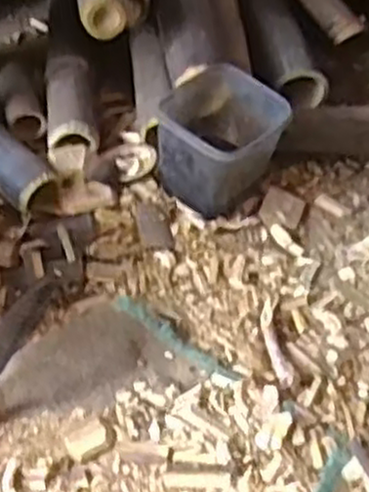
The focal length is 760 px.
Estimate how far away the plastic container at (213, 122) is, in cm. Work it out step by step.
Edge pixels: (253, 76), (173, 195)
Physical size ≈ 15.9 cm
Size in pixels = √((253 − 173)² + (195 − 76)²) = 143 px
Depth = focal length × physical size / size in pixels = 760 × 15.9 / 143 = 84.5 cm
